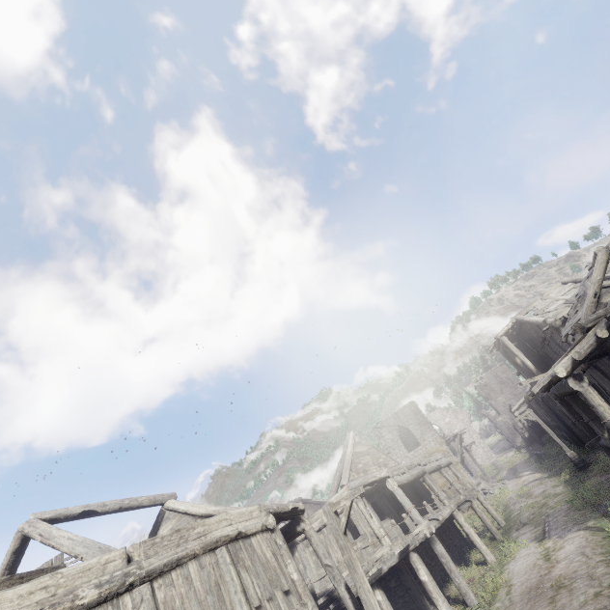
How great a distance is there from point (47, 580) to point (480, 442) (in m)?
58.4

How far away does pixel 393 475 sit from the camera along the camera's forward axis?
15.6 m

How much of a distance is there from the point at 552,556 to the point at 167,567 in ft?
44.1

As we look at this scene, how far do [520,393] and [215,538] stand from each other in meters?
56.7

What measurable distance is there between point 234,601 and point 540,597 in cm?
898

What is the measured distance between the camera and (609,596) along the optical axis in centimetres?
732

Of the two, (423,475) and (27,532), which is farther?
(423,475)

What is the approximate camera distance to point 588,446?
1290 cm

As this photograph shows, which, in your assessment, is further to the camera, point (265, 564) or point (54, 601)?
point (265, 564)

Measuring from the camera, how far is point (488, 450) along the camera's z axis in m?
49.7

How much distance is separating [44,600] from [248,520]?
5548 millimetres

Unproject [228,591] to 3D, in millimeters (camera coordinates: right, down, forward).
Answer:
(-1999, 7475, 8000)

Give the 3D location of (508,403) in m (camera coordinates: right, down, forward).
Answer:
(33.30, 16.34, 50.64)

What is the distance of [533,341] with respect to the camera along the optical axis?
91.9 feet

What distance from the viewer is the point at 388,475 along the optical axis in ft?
50.1

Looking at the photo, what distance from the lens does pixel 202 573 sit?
25.8ft

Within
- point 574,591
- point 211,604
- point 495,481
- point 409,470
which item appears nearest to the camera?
point 211,604

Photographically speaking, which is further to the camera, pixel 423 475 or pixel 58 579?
pixel 423 475

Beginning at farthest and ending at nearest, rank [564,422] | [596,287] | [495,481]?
[495,481] > [564,422] > [596,287]

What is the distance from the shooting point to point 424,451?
32.7 meters

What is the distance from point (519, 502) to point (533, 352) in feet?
44.2

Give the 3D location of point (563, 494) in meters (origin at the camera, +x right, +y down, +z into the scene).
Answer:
(15.80, 11.65, 18.89)

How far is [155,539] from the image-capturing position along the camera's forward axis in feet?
25.3
